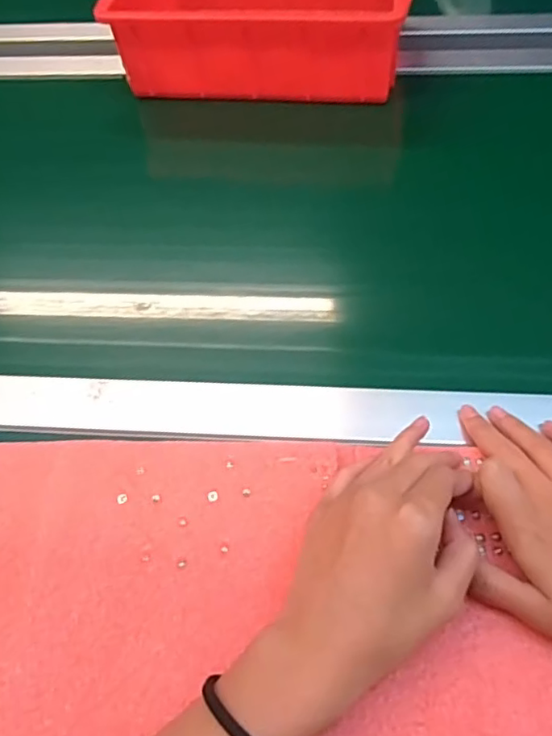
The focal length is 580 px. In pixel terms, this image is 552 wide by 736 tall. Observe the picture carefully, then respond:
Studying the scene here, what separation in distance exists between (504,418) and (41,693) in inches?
11.45

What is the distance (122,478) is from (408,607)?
184mm

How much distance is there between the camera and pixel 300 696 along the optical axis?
23.5 centimetres

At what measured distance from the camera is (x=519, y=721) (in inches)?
10.23

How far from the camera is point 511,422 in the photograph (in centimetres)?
34.7

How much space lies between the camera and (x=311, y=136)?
2.115 ft

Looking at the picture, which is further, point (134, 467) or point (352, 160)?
point (352, 160)

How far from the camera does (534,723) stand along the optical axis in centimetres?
25.9

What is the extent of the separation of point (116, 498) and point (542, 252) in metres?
0.651

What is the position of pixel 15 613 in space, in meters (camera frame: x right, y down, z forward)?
(-0.135, 0.128, 0.315)

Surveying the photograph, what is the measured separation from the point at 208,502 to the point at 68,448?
10.0 cm

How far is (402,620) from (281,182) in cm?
53.7

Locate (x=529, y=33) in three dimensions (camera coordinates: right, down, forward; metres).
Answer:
(0.296, -0.391, 0.650)

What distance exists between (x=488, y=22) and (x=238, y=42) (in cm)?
32.9

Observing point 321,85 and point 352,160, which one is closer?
point 321,85

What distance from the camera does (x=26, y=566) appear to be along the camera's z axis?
0.328 m

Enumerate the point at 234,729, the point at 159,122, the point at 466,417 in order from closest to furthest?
the point at 234,729 < the point at 466,417 < the point at 159,122

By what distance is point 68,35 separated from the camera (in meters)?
0.786

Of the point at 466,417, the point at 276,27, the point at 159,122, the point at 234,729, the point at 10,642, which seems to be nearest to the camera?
the point at 234,729

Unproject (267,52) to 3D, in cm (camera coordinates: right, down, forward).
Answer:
(-0.8, -30.5, 55.5)

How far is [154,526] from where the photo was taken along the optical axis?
0.334 metres

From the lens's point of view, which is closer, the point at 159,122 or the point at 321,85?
the point at 321,85

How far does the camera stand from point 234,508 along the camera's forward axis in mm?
333
